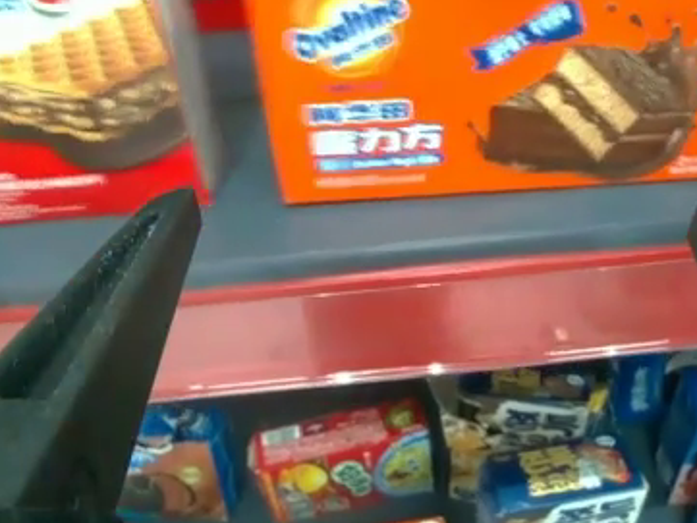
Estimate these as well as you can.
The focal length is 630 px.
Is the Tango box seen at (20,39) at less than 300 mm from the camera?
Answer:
Yes.
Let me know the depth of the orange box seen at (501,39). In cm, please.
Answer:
21.2 cm.
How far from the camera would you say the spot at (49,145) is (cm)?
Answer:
24.8 cm.
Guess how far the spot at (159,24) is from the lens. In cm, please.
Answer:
21.7 cm.
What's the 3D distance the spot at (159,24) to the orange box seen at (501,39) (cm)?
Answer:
11.5 cm.
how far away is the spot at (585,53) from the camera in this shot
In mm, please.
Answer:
215 mm.
